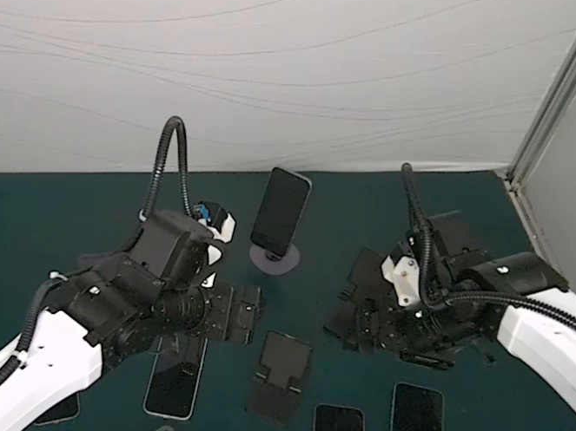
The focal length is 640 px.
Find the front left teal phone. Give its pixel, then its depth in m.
(413, 411), 0.922 m
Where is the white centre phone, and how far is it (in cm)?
(158, 397), 93.4 cm
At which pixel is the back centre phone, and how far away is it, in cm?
(286, 196), 100.8 cm
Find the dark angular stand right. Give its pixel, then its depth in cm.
(357, 315), 76.2 cm
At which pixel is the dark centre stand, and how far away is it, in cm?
(278, 382), 91.5 cm
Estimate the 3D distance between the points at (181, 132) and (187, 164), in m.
0.040
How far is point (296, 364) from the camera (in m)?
0.888
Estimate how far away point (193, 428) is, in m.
0.929
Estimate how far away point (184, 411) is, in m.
0.926
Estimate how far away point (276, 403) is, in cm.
92.9
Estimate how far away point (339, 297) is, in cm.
101.1
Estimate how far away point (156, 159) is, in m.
0.589
